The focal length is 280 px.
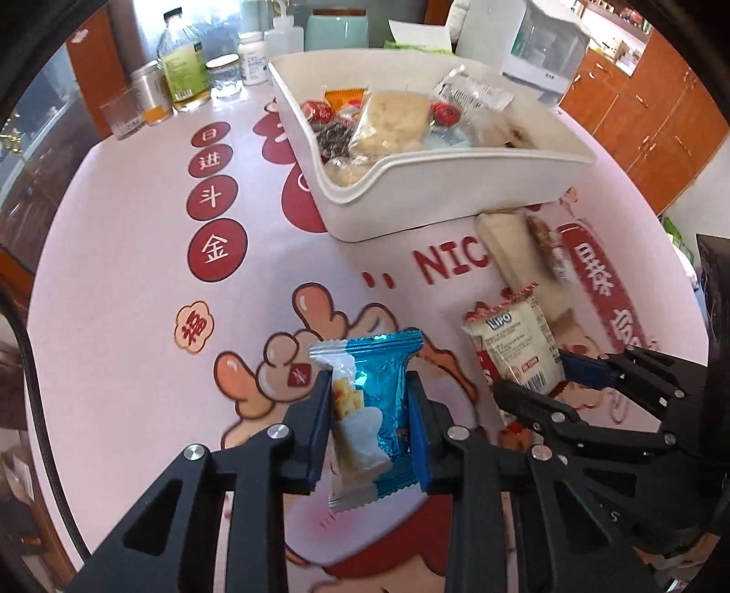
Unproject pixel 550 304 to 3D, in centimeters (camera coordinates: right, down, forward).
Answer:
(15.4, -0.4, 19.5)

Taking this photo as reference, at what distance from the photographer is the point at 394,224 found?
204 mm

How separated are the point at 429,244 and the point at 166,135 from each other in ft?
1.290

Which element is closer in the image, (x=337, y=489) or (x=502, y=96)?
(x=337, y=489)

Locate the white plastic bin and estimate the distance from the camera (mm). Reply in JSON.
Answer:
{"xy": [438, 191], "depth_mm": 181}

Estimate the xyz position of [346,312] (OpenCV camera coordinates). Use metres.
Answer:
(-0.011, 0.002, 0.193)

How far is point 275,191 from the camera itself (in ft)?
0.759

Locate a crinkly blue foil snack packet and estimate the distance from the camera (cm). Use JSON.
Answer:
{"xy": [372, 401], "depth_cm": 10.4}

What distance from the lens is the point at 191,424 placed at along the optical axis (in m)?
0.151

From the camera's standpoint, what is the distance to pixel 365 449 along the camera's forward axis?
0.314 feet

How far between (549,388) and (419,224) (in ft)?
0.514

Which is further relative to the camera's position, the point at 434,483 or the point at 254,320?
the point at 254,320

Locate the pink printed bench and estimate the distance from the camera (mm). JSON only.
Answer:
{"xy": [127, 274], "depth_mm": 186}

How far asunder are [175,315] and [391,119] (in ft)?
0.772

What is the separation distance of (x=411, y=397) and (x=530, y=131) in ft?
1.242

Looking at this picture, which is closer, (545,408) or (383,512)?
(545,408)

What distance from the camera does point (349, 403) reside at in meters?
0.105

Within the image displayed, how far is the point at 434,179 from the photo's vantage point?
165 millimetres

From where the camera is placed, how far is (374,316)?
193mm

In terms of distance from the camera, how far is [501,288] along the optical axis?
213 millimetres
